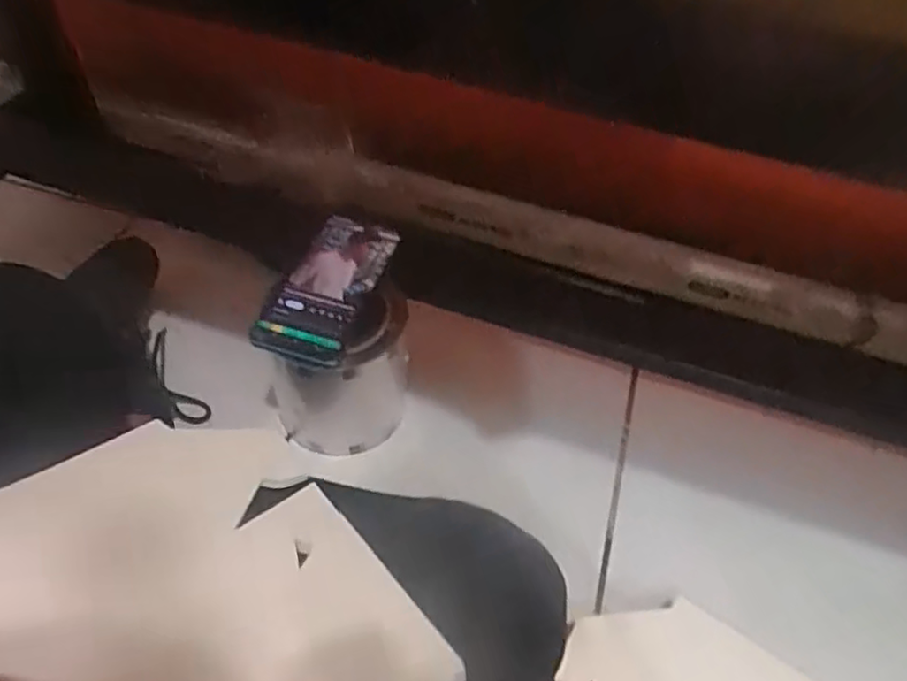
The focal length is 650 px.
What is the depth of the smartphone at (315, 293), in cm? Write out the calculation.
Opposite edges: (356, 221), (305, 365)
Physical size across the view ~ 12.6 cm
Size in the image = sqrt((356 - 305)**2 + (365 - 221)**2) = 153 px
Distance from the camera = focal length * physical size / size in the image = 650 * 12.6 / 153 = 53.5 cm
